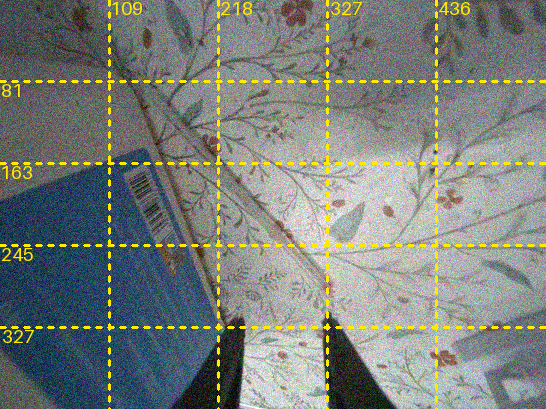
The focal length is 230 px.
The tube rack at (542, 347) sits 173 mm from the gripper's fingertips.
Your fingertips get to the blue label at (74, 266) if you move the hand 93 mm left, 15 mm up and 19 mm forward.
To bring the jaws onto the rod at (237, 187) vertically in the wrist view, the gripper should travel 20 mm up.
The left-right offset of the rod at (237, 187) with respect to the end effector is 31 mm left.
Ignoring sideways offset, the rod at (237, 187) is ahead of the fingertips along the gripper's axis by 91 mm.
